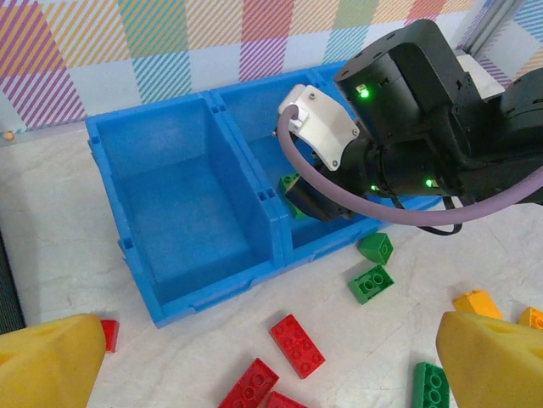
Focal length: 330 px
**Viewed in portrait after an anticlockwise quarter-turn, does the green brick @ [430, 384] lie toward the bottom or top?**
top

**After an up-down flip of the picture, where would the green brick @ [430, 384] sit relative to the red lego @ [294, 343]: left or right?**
right

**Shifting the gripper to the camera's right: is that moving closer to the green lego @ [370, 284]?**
yes

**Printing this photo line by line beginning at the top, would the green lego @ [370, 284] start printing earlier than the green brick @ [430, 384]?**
yes

